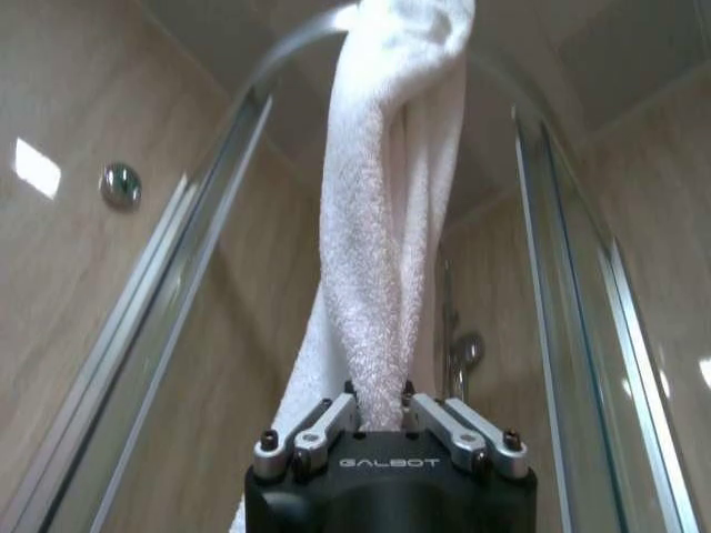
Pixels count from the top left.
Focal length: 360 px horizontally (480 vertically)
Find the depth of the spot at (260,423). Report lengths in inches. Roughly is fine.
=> 41 in, roughly.
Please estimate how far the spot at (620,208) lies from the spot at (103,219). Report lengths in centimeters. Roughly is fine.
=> That's roughly 135 cm.
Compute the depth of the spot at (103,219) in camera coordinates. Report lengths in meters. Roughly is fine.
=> 0.91 m from the camera.
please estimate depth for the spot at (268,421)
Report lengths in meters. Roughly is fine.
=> Depth: 1.07 m.
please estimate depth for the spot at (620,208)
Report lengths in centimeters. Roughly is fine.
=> Maybe 99 cm.
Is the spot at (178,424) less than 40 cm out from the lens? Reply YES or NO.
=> NO
